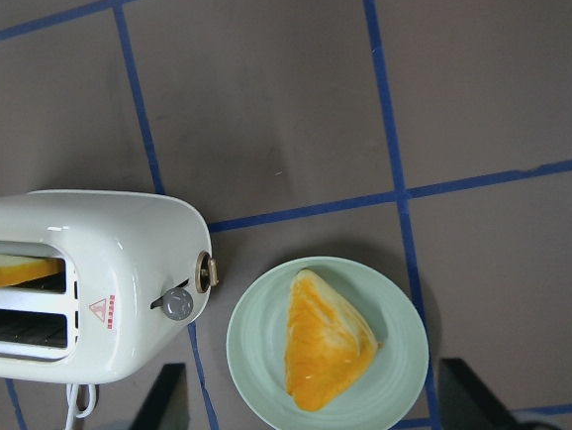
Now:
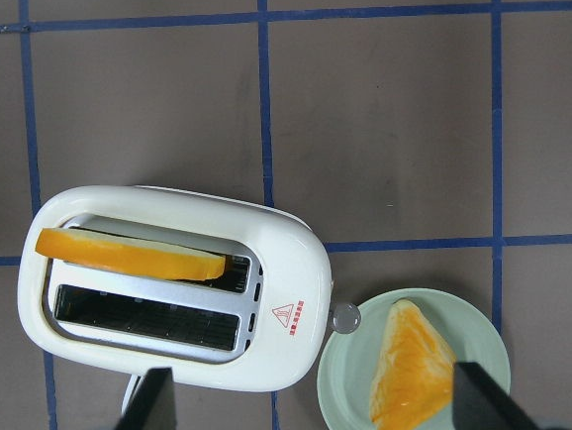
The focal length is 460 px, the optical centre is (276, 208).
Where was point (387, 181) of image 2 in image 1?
[271, 149]
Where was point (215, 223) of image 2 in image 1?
[24, 229]
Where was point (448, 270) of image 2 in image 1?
[352, 233]
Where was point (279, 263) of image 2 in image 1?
[86, 260]
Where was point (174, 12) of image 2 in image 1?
[35, 15]
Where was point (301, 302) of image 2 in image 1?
[112, 296]
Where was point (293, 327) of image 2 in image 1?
[109, 321]
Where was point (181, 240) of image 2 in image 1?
[2, 248]
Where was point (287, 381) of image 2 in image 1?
[118, 373]
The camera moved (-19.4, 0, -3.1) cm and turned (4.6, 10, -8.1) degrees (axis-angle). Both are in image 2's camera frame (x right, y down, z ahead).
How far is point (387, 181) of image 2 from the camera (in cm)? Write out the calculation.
Same point in image 1: (271, 149)
Lens distortion: small
With the camera's turn undone = (271, 149) rotated by (-4.6, -10, 8.1) degrees = (196, 180)
Shift in x = 196 - 387 = -191 px
Pixels from centre = 196 - 276 = -80 px
Depth = (focal length × move right - pixels from centre × move ahead) / shift = (460 × (-19.4) - (-80) × (-3.1)) / (-191) = (-8924 - 248) / (-191) = -9172 / (-191) = 48.0 cm
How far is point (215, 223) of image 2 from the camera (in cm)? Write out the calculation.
Same point in image 1: (24, 229)
Lens distortion: small
With the camera's turn undone = (24, 229) rotated by (-4.6, -10, 8.1) degrees = (-97, 224)
Shift in x = -97 - 215 = -312 px
Pixels from centre = -97 - 276 = -373 px
Depth = (focal length × move right - pixels from centre × move ahead) / shift = (460 × (-19.4) - (-373) × (-3.1)) / (-312) = (-8924 - 1156.3) / (-312) = -10080.3 / (-312) = 32.3 cm
